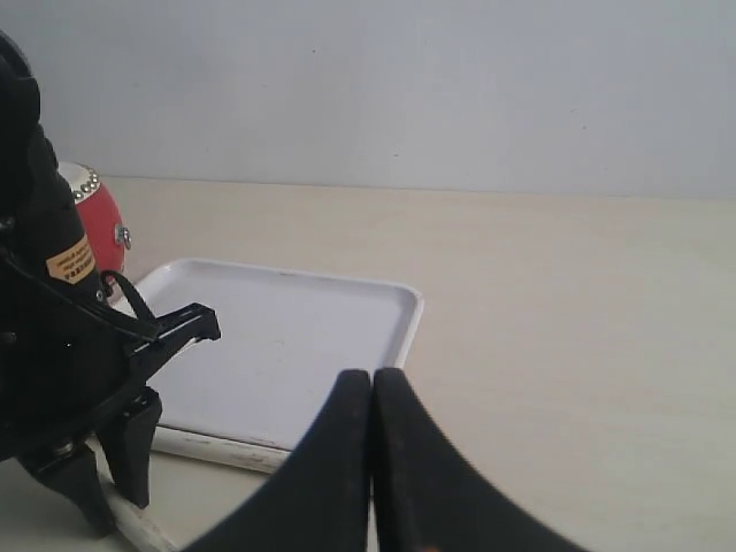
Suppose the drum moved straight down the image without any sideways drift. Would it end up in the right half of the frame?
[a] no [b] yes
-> a
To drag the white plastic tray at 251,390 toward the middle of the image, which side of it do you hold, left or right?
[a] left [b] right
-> b
